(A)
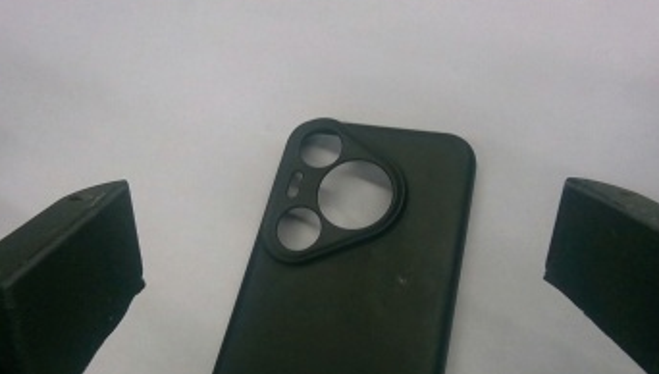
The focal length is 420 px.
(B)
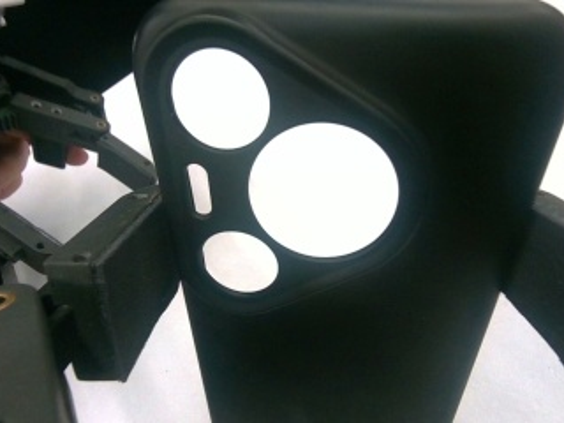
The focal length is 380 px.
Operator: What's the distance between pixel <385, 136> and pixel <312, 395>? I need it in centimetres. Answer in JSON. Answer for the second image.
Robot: {"value_cm": 7.1}
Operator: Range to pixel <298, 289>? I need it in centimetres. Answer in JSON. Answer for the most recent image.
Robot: {"value_cm": 8.9}
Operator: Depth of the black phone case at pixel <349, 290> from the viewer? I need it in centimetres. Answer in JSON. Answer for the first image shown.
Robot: {"value_cm": 14.4}
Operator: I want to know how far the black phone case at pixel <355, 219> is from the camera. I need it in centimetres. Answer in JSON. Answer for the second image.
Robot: {"value_cm": 9.2}
